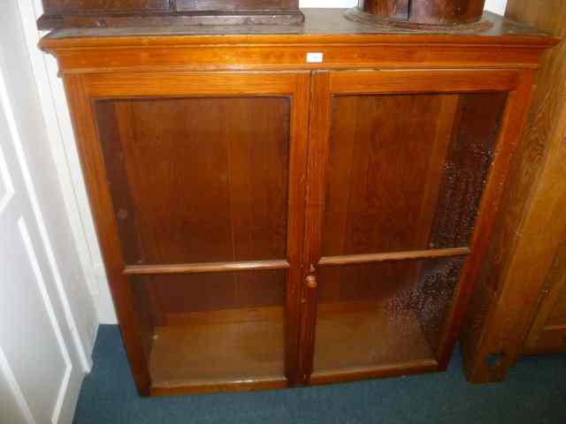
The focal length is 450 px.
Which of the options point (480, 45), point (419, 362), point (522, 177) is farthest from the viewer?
point (419, 362)

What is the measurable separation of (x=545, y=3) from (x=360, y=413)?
1.36 metres

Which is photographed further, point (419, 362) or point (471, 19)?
point (419, 362)

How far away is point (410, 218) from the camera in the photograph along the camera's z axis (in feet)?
5.15

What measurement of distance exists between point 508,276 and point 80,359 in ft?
4.85

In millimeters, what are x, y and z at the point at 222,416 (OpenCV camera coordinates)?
(-206, 698, 1520)

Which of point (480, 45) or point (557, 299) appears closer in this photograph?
point (480, 45)

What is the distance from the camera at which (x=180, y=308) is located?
1696mm

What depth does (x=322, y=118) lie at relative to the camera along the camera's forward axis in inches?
41.7

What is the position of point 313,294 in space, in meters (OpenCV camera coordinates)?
(0.09, 0.25, 1.34)

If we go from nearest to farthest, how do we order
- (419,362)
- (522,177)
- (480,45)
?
(480,45) → (522,177) → (419,362)

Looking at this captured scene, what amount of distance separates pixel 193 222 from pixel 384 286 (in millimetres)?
759

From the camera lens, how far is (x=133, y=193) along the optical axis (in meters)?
1.38

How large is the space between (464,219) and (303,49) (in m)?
0.76

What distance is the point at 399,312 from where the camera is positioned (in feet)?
5.63

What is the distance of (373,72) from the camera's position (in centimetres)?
102

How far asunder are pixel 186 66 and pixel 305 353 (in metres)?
0.99

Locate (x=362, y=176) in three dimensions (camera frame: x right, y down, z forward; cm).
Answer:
(26, -12, 146)

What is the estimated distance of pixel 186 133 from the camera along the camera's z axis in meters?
1.31

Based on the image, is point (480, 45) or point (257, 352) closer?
point (480, 45)

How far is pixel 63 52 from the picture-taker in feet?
3.07

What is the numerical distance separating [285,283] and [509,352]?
33.7 inches

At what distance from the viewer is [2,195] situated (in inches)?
42.5
